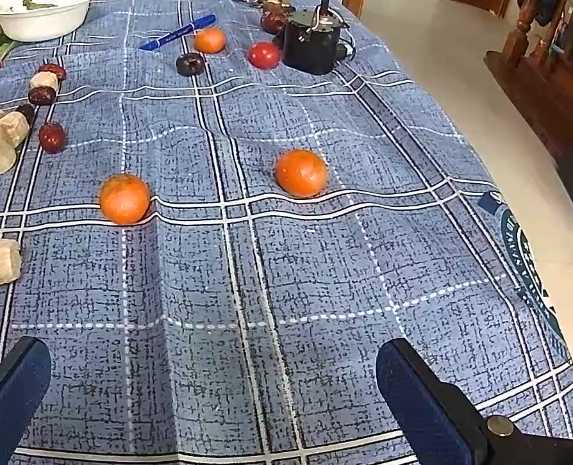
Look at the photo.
The camera's distance to the point at (316, 164) is greater than its distance to the point at (125, 451) by 0.110 m.
The camera's distance to the point at (120, 122) comes out to 0.293 m.
In this image, the depth of the point at (18, 134) is roughly 0.247 m.
Taking depth into account, the point at (163, 239) and the point at (120, 122) are 0.136 m apart.
The distance between the lens and the point at (509, 195) is 1.613 m.
The estimated depth of the point at (163, 239) from the camera is 0.220 m.
The camera depth at the point at (84, 14) is 0.394 m.
